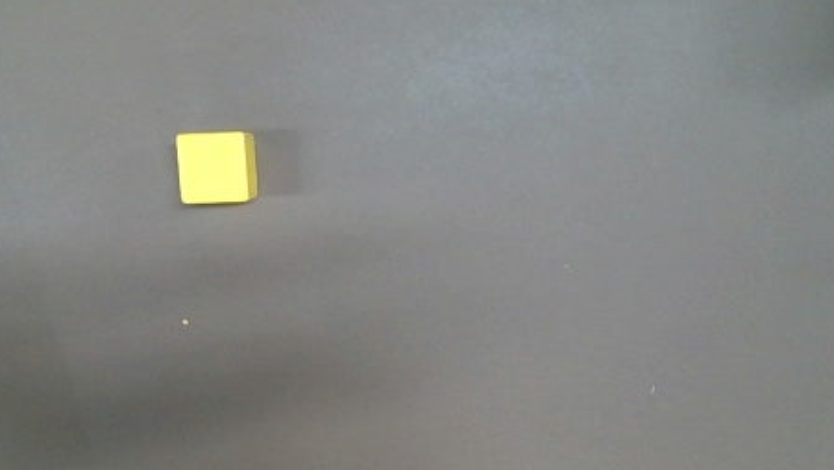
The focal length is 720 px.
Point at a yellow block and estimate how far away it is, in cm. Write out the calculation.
Position in the image: (215, 160)
Edge pixels: (178, 167), (256, 167)
Size in the image = 256 − 178 = 78 px
Real size ≈ 5.5 cm
Depth = focal length × real size ÷ size in the image = 720 × 5.5 ÷ 78 = 50.8 cm
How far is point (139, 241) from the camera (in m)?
0.580
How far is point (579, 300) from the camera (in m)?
0.576
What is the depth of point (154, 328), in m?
0.596
